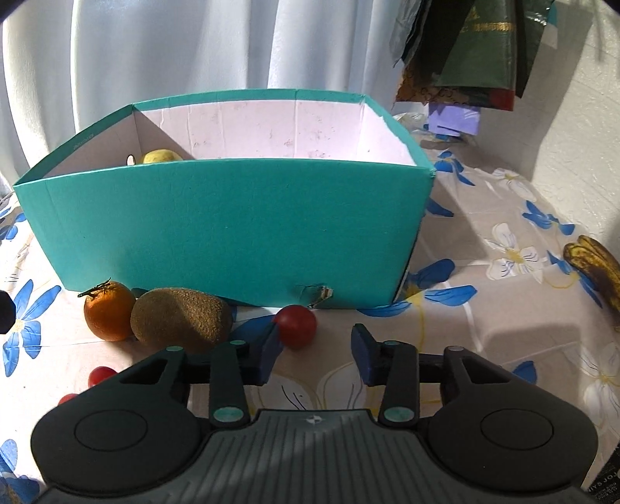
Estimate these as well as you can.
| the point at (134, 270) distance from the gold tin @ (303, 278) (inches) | Not found |
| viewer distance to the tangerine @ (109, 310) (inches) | 6 |
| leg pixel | Leg not visible |
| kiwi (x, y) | (180, 320) |
